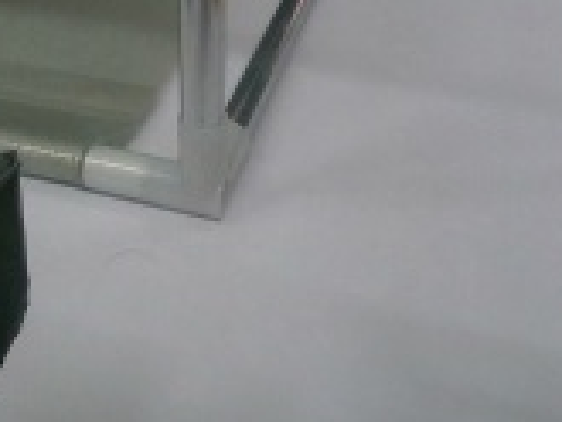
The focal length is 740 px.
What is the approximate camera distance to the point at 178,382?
148mm

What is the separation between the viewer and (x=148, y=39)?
24.1cm

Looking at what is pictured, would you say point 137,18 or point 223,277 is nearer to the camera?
point 223,277

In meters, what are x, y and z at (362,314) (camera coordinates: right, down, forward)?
(0.017, 0.022, 0.165)

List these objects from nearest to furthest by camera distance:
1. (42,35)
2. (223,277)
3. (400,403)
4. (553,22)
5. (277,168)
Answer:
(400,403), (223,277), (277,168), (42,35), (553,22)

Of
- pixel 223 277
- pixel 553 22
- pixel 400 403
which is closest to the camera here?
pixel 400 403

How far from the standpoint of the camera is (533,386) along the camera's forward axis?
0.154 meters

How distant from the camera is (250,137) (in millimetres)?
204

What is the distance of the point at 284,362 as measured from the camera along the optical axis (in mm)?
154

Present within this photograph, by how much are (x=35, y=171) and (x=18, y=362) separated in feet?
0.188

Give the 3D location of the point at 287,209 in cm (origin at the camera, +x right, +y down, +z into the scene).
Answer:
(0.1, -0.1, 18.7)

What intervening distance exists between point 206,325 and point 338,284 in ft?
0.106

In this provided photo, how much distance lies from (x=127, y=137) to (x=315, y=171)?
5.2 cm

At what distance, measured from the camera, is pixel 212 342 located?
0.512 ft

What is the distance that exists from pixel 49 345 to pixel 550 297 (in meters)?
0.110

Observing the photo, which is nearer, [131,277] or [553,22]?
[131,277]

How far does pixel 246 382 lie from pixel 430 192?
0.251 feet

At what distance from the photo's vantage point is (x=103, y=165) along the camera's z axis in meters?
0.182

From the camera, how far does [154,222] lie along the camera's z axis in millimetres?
180

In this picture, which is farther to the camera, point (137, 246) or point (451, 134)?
point (451, 134)

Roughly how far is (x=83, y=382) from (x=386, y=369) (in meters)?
0.061

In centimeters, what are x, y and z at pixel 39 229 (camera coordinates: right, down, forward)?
(-5.9, 0.4, 17.6)

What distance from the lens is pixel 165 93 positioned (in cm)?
21.9
